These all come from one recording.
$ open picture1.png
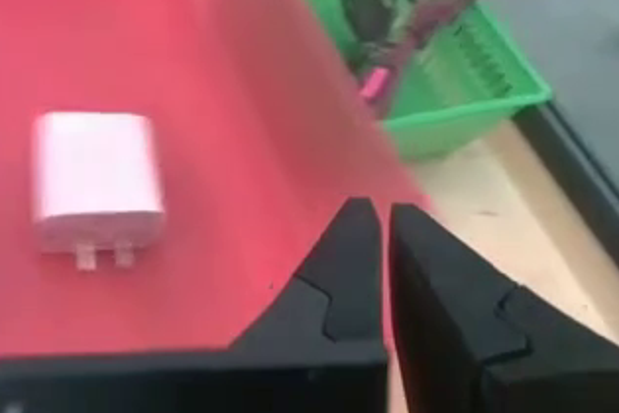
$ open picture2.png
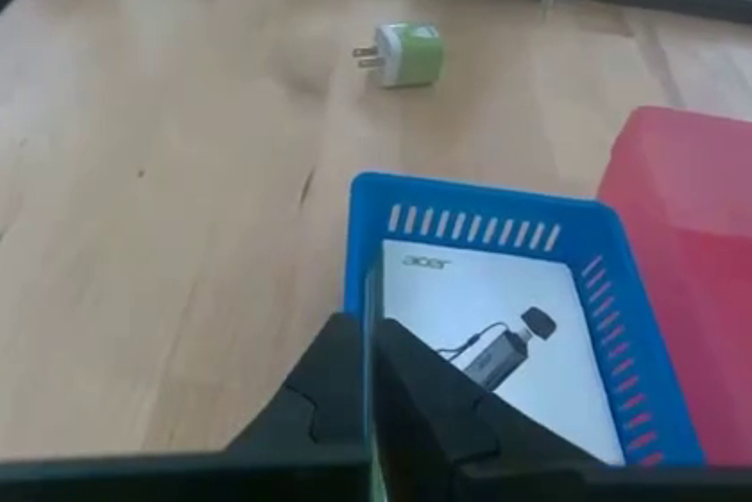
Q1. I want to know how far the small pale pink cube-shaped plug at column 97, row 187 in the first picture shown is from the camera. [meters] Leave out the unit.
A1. 0.219

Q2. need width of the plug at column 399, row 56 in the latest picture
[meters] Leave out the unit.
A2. 0.040

